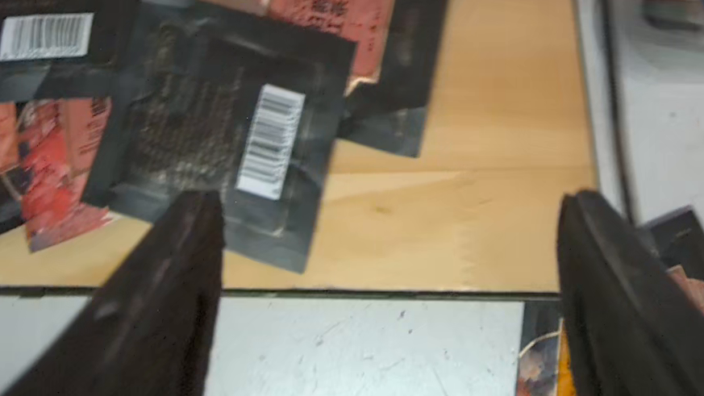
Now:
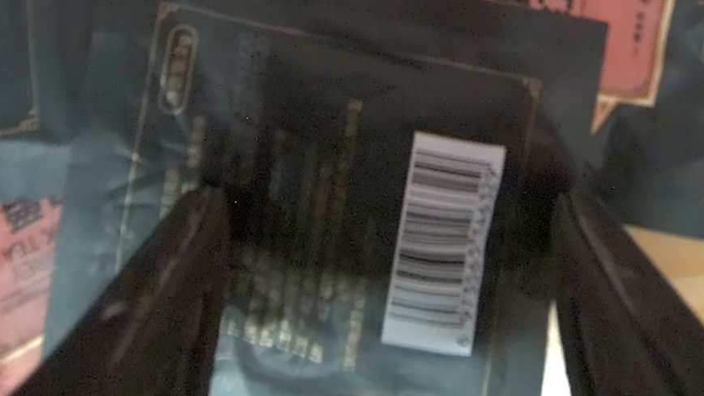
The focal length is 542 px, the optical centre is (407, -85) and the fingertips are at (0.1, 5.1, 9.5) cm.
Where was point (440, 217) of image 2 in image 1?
[271, 125]
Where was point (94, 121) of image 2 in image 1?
[128, 69]
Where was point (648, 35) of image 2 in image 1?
[375, 49]
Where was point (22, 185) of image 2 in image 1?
[103, 89]
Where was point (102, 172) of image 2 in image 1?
[129, 93]
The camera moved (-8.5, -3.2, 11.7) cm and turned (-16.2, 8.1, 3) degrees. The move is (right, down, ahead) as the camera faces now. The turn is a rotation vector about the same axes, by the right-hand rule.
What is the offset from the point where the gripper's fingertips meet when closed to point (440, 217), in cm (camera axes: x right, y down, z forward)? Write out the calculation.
Match in image 1: (271, 125)
Lens distortion: small
Without the rotation = (271, 125) rotated by (16.2, -8.1, -3) degrees = (205, -24)
Disparity in y = -24 - 217 = -241 px
Pixels from centre = -24 - (-85) = 61 px
Depth = (focal length * move down - pixels from centre * move ahead) / disparity = (542 * (-3.2) - 61 * 11.7) / (-241) = (-1734.4 - 713.7) / (-241) = -2448.1 / (-241) = 10.2 cm
Right of the camera: about 0.6 cm
Down from the camera: about 5.3 cm
Offset = (right, down, depth) - fingertips = (0.6, 5.3, 10.2) - (0.1, 5.1, 9.5) = (0.5, 0.2, 0.7) cm
Between the fingers? yes
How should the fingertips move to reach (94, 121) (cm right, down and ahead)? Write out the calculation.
Match in image 1: (128, 69)
Lens distortion: small
Without the rotation = (128, 69) rotated by (16.2, -8.1, -3) degrees = (43, -65)
Disparity in y = -65 - 121 = -186 px
Pixels from centre = -65 - (-85) = 20 px
Depth = (focal length * move down - pixels from centre * move ahead) / disparity = (542 * (-3.2) - 20 * 11.7) / (-186) = (-1734.4 - 234) / (-186) = -1968.4 / (-186) = 10.6 cm
Right of the camera: about -6.2 cm
Down from the camera: about 3.7 cm
Offset = (right, down, depth) - fingertips = (-6.2, 3.7, 10.6) - (0.1, 5.1, 9.5) = (-6.3, -1.4, 1.1) cm
Between the fingers? no
